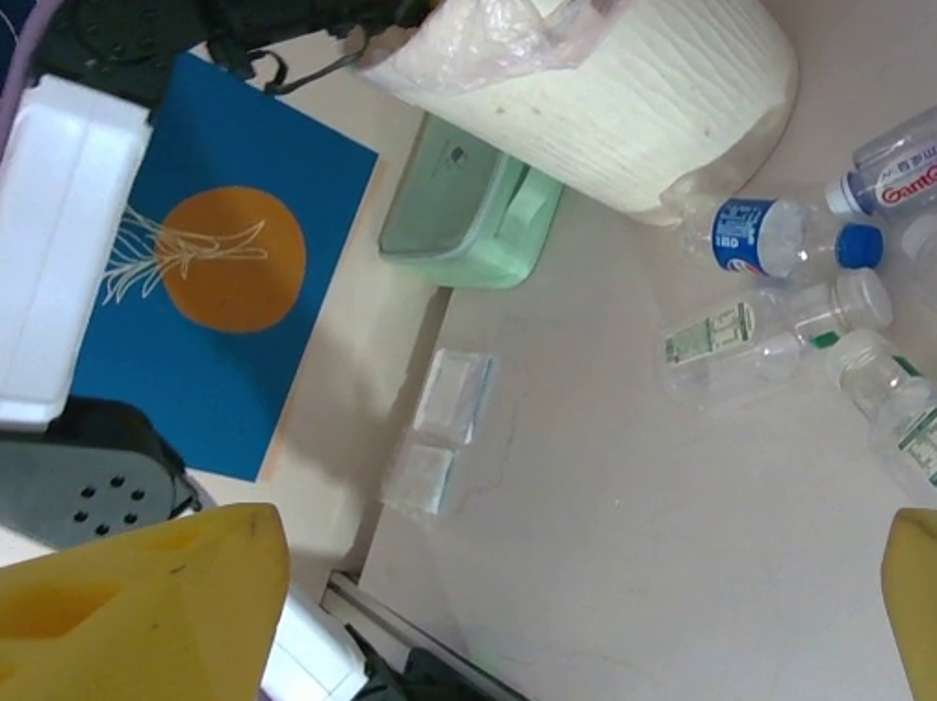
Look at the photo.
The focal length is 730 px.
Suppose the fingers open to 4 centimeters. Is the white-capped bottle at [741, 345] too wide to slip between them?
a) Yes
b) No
a)
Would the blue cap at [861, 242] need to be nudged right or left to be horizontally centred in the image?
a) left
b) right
a)
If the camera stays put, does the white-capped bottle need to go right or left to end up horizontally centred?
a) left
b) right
a)
